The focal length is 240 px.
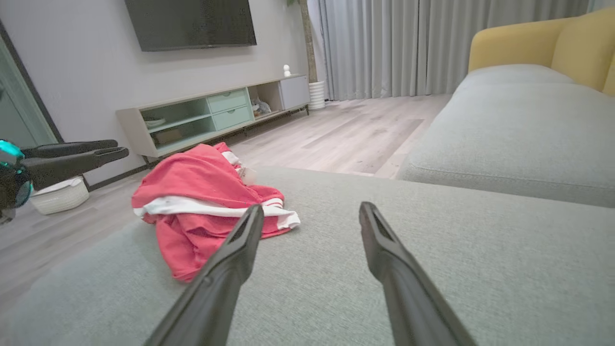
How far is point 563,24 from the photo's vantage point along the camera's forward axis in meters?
1.661

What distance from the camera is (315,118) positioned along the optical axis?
285.5cm

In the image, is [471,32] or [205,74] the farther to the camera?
[471,32]

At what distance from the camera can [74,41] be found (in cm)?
148.9

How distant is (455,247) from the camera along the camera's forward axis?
0.223m

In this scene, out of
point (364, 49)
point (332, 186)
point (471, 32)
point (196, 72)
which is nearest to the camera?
point (332, 186)

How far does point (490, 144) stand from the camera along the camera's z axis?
0.495 meters

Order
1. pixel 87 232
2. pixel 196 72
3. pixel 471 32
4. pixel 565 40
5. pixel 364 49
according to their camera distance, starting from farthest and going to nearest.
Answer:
1. pixel 364 49
2. pixel 471 32
3. pixel 196 72
4. pixel 565 40
5. pixel 87 232

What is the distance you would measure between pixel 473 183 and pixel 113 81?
230.5cm

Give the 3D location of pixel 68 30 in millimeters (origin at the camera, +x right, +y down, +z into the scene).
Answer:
(-1563, -1066, 1450)

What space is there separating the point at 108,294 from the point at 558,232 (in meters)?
0.479

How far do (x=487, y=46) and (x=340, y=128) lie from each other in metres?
1.463

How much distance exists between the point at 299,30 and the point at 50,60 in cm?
268.0

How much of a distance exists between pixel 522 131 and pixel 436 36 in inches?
122.57

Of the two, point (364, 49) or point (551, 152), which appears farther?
point (364, 49)

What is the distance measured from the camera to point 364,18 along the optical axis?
315.6cm

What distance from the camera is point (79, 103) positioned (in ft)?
5.191

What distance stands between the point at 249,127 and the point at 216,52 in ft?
2.851

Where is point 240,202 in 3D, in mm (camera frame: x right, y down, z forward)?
(-87, 12, 309)

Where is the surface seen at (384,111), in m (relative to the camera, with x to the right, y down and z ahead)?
(0.846, -0.899, 2.630)

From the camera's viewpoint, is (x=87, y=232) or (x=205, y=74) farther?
(x=205, y=74)

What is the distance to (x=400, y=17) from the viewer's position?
2.934m

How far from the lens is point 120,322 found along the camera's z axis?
0.225m
